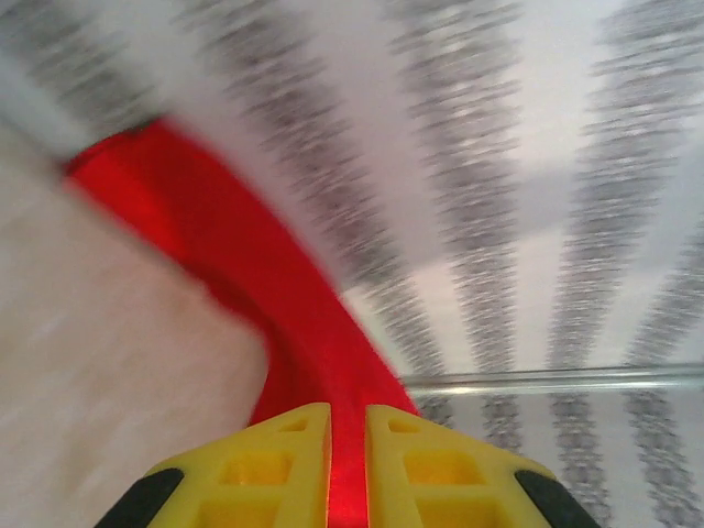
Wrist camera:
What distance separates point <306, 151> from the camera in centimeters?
39.4 cm
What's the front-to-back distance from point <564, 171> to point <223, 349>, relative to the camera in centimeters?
17.0 cm
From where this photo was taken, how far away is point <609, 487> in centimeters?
77.6 cm
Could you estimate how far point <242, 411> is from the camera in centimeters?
59.4 cm
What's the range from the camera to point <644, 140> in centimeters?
36.6 cm
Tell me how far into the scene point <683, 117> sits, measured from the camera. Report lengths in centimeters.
34.4 cm
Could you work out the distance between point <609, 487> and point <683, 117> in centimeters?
70.9 cm
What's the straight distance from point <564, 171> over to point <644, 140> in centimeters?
6.4 cm
